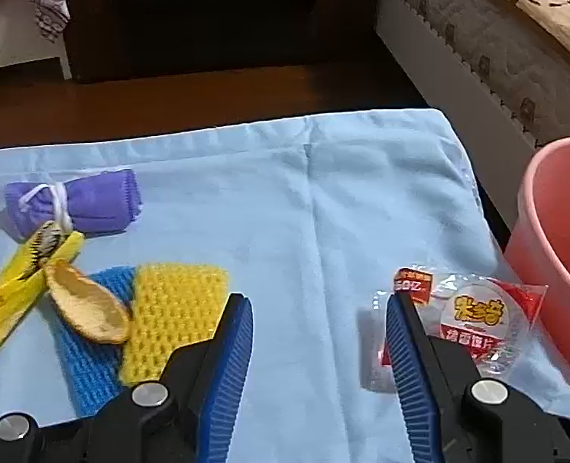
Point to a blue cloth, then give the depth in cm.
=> <249, 190>, 32.7 cm
